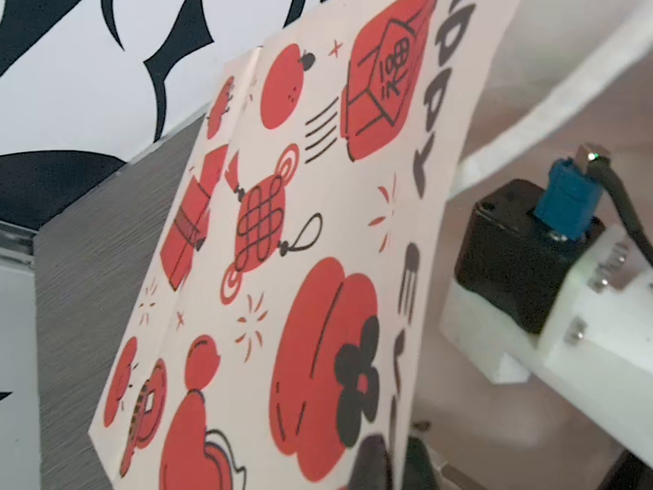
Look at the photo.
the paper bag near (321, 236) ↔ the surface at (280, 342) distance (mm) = 29
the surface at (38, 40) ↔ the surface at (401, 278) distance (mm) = 440
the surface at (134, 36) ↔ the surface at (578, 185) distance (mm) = 420
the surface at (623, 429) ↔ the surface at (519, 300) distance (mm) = 37
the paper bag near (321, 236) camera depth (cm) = 13.5
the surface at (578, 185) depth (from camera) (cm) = 12.3
